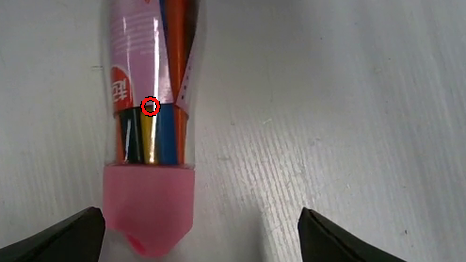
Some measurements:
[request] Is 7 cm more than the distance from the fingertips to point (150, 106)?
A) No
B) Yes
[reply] B
